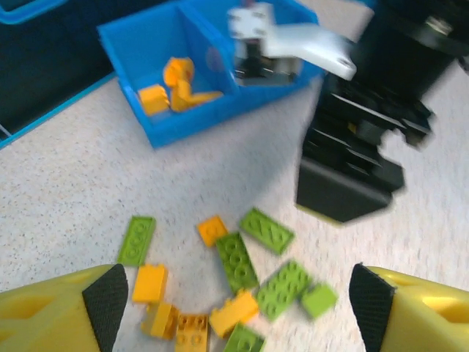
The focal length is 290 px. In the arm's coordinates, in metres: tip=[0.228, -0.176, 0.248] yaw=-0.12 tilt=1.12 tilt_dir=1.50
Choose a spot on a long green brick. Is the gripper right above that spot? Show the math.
Long green brick: pixel (237, 261)
Where the gripper would land: below the image
Error right in the image ≈ -0.024 m
Error up in the image ≈ 0.086 m
Image right, in the arm's axes = (cos(yaw), sin(yaw)) = (cos(-0.12), sin(-0.12)) = (0.993, -0.120)
Image up, in the arm's axes = (-sin(yaw), cos(yaw)) = (0.120, 0.993)
Move = error right × image right + error up × image up = -0.024 × (0.993, -0.120) + 0.086 × (0.120, 0.993) = (-0.014, 0.088) m
Target = tip + move = (0.228, -0.176) + (-0.014, 0.088) = (0.214, -0.088) m
Length of the move = √((-0.014)² + 0.088²) = 0.089 m
Lined up (within 0.02 m)? 0.089 ≥ 0.02, so no
